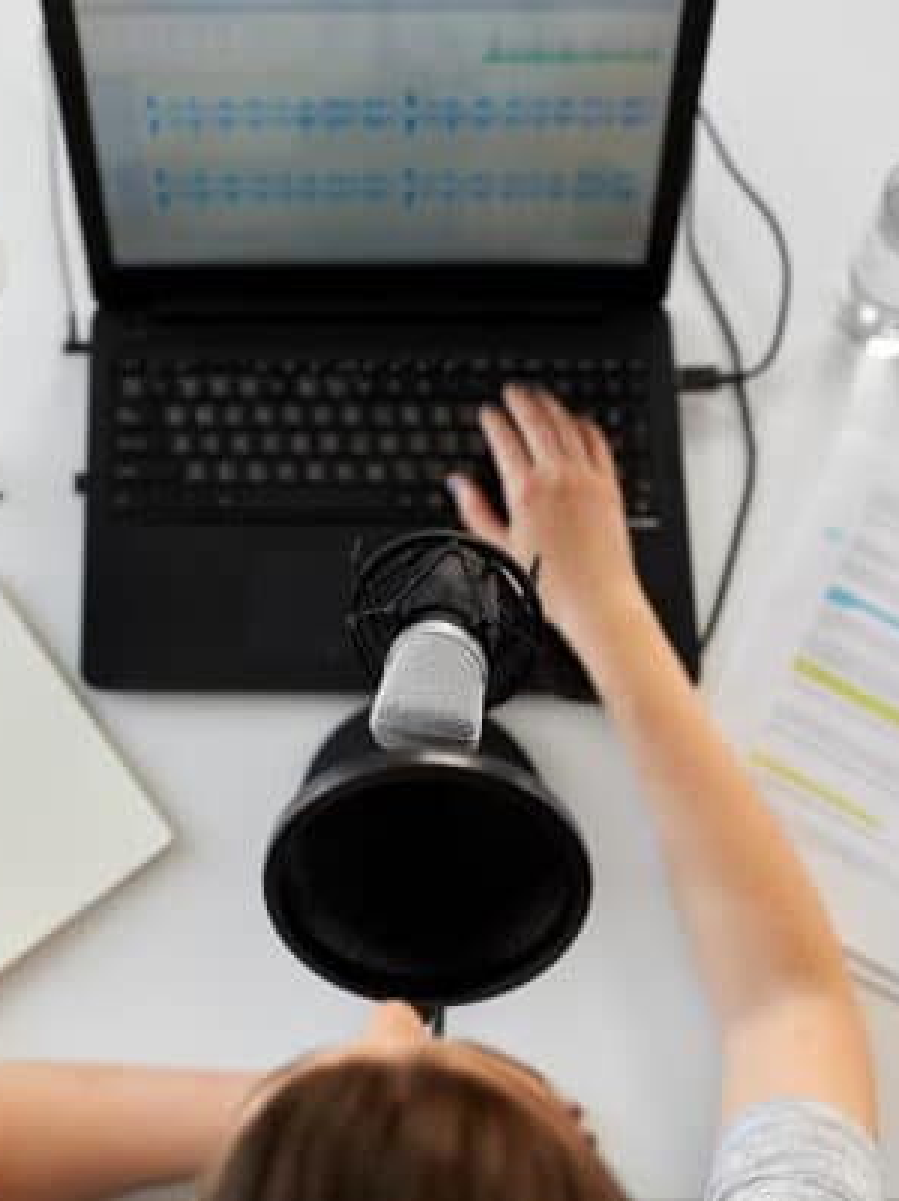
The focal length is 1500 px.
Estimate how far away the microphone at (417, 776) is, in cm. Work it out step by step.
Opposite edges: (438, 529), (438, 1032)
Real size across the view ≈ 19.8 cm
Size in the image = 1032 - 529 = 503 px
Distance from the camera = focal length * real size / size in the image = 1500 * 19.8 / 503 = 59.0 cm
